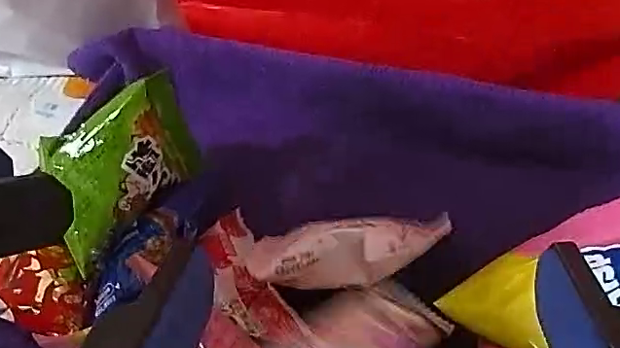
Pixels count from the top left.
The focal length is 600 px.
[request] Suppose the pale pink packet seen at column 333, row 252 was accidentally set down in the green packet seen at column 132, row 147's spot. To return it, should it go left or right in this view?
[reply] right
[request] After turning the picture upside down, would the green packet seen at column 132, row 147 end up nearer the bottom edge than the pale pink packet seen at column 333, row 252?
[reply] yes
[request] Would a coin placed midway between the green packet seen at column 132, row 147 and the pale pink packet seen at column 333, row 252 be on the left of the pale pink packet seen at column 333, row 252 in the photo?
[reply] yes
